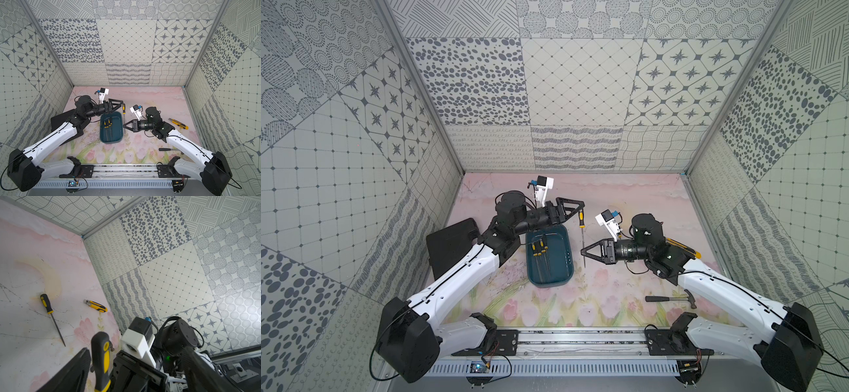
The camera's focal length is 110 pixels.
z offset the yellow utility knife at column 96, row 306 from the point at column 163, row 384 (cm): 41.3
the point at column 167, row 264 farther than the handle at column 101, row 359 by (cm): 54.6
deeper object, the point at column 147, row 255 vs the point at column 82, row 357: point at column 147, row 255
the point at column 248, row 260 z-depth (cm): 53.0
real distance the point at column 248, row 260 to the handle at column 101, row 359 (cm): 79.5
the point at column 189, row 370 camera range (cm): 8.4
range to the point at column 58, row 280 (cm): 45.4
